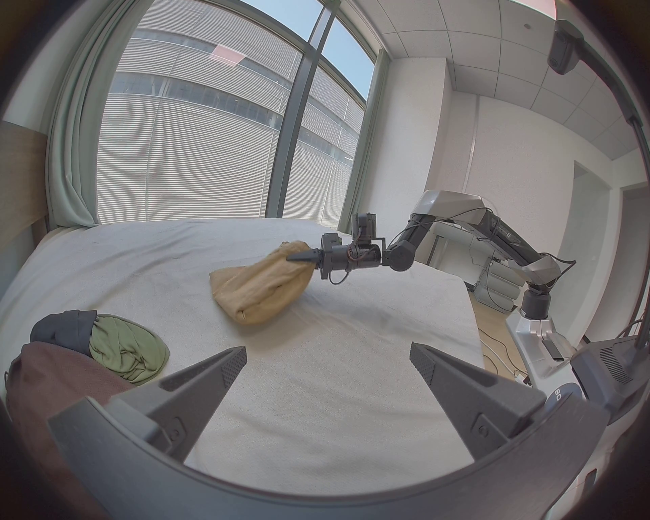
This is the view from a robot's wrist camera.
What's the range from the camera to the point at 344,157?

193.7 centimeters.

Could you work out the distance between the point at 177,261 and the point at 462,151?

325.1 centimeters.

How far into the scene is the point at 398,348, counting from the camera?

33.5 centimeters.

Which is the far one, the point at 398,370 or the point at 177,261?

The point at 177,261.

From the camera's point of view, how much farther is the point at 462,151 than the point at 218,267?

140.9 centimeters.

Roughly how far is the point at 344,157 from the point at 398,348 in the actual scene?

214.9 centimeters.

